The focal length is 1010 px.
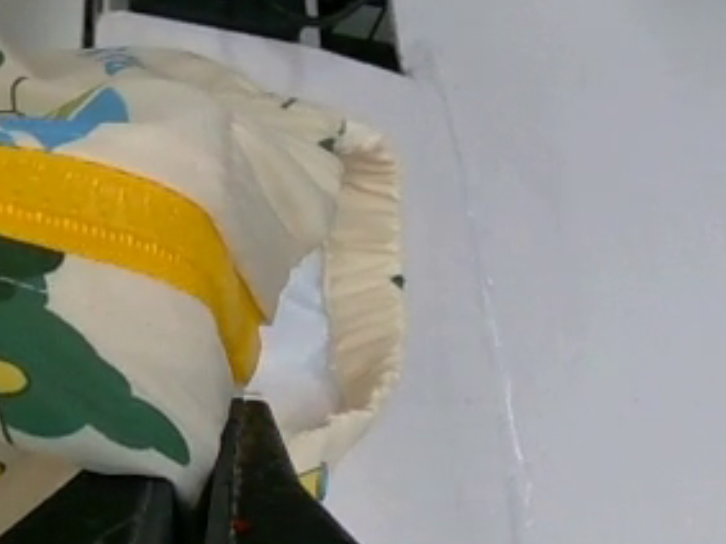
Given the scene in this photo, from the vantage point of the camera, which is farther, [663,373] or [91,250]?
[663,373]

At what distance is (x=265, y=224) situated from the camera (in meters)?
0.15

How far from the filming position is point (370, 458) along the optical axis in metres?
0.34

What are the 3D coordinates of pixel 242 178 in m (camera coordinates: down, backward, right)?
(-0.013, -0.142, -0.017)

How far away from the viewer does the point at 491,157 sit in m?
0.42

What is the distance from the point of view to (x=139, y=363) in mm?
110

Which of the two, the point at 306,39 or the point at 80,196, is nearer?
the point at 80,196

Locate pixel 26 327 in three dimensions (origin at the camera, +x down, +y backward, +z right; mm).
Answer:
(6, -108, -37)

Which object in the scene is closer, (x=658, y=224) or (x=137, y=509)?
(x=137, y=509)

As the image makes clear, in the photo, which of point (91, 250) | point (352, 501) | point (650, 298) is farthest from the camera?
point (650, 298)

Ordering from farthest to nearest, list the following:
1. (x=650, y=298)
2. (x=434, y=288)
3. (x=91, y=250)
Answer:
(x=650, y=298), (x=434, y=288), (x=91, y=250)

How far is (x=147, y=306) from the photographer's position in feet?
0.38

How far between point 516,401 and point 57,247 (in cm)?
28.0

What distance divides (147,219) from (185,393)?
0.02m

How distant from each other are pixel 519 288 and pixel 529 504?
3.36 inches

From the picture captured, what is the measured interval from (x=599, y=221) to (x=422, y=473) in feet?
0.49

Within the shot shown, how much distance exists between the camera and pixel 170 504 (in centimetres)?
10.1

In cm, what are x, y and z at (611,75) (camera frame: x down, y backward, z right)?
(-8.9, -47.8, 11.2)

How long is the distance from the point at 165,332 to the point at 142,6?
11.19 inches

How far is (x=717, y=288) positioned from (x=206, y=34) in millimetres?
239

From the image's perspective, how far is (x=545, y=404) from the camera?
0.38 metres

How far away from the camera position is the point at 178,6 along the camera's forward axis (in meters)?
0.38

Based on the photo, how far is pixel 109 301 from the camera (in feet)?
0.37
